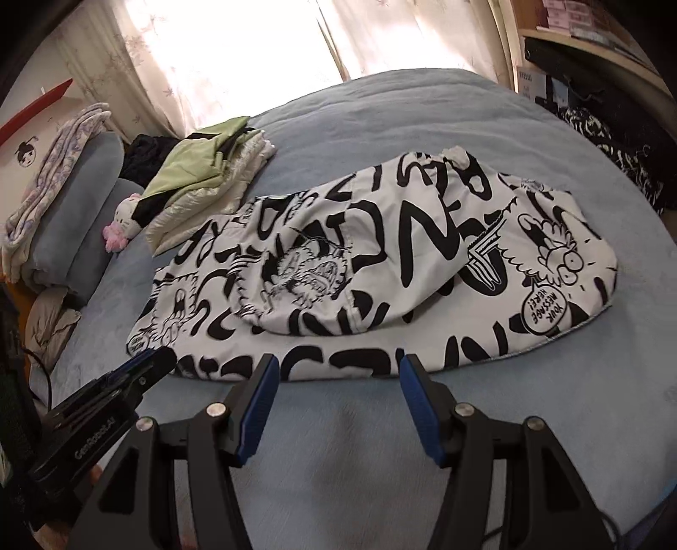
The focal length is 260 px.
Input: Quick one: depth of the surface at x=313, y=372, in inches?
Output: Close to 8.3 inches.
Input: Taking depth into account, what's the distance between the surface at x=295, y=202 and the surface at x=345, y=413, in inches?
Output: roughly 11.3 inches
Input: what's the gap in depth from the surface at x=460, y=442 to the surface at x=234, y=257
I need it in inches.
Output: Around 11.0 inches deeper.
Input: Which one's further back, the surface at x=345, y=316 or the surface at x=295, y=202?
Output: The surface at x=295, y=202 is the more distant one.
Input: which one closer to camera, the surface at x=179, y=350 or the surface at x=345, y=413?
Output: the surface at x=345, y=413
